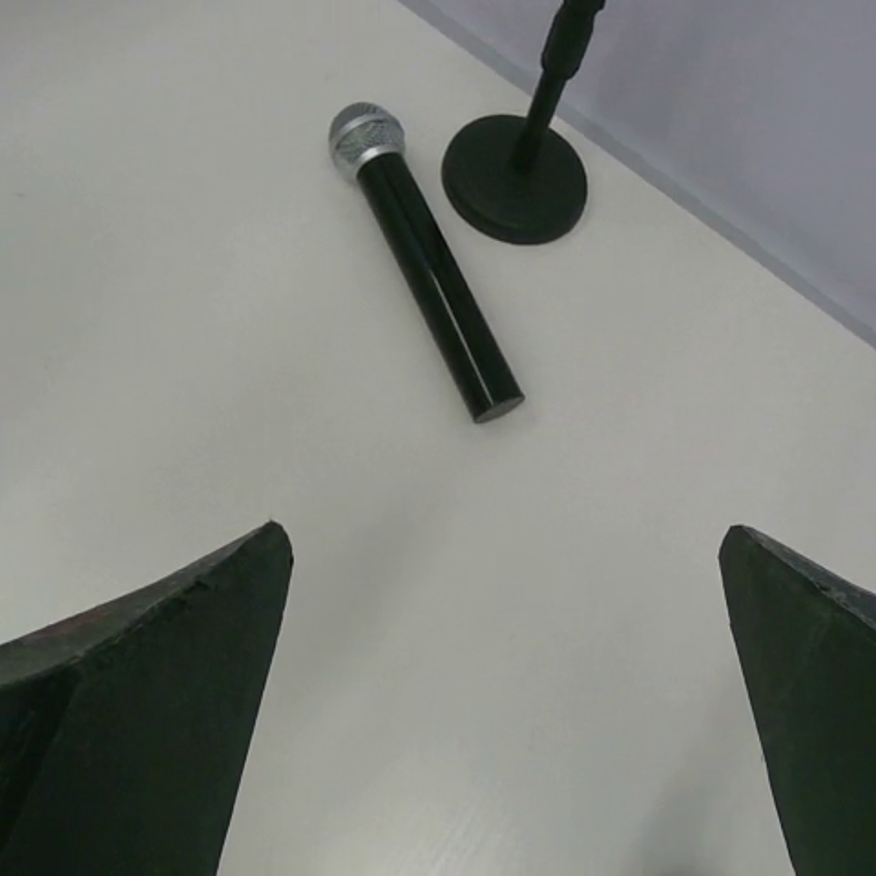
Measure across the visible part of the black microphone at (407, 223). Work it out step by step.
True size ≈ 22.6 cm
Endpoints: (349, 106), (502, 412)
Size in the image = √((502 - 349)² + (412 - 106)²) = 342 px
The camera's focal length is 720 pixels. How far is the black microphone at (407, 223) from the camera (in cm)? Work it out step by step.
Distance from the camera = focal length × true size / size in the image = 720 × 22.6 / 342 = 47.6 cm
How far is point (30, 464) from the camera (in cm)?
38.0
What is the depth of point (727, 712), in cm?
43.4
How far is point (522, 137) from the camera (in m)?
0.496
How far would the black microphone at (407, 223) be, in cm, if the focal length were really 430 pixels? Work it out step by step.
Distance from the camera = focal length × true size / size in the image = 430 × 22.6 / 342 = 28.4 cm
